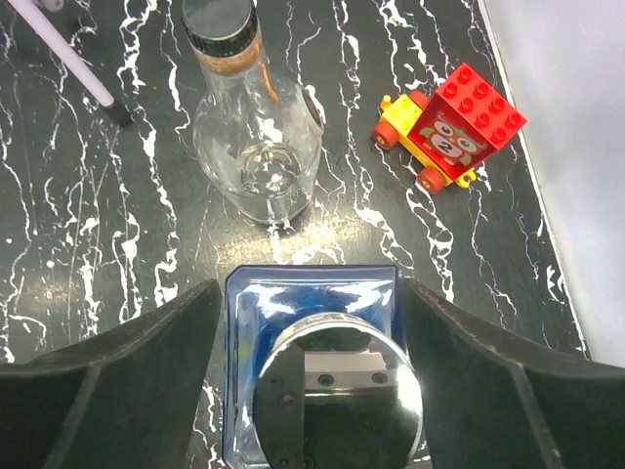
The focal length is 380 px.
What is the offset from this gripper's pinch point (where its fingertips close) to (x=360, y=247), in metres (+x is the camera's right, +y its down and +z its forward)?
(0.050, -0.010, 0.239)

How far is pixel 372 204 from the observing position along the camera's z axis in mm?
393

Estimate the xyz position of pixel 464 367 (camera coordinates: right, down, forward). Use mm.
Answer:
(35, 30, 88)

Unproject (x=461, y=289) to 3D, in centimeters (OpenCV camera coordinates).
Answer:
(15.0, 5.2, 38.5)

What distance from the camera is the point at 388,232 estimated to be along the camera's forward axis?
0.390m

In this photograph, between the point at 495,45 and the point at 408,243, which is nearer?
the point at 408,243

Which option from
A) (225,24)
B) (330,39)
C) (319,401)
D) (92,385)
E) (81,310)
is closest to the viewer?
(92,385)

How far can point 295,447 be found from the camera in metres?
0.103

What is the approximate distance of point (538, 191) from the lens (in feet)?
1.352

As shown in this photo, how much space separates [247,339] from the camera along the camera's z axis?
123mm

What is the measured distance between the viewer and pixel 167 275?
0.380m

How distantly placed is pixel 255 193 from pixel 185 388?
6.71 inches

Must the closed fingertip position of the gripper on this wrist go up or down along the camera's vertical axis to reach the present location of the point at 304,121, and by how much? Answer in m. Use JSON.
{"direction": "up", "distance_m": 0.092}

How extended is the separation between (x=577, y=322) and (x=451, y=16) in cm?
35.4

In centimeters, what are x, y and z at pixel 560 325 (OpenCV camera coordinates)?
(25.0, 8.8, 38.4)

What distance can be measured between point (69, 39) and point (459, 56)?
422 mm

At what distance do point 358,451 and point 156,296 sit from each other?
0.320 metres

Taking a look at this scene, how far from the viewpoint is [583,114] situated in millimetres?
348

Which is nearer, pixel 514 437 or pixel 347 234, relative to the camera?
pixel 514 437

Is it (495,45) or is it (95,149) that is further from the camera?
(495,45)

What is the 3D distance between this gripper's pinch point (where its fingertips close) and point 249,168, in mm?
115

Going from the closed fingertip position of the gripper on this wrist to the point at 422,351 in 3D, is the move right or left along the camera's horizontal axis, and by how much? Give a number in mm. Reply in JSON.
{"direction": "right", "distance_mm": 36}

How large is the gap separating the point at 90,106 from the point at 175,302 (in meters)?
0.376

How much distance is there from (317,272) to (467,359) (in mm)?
49

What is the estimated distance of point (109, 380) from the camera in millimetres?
69

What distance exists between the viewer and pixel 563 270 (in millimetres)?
391

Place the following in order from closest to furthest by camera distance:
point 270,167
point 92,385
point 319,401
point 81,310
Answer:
point 92,385
point 319,401
point 270,167
point 81,310
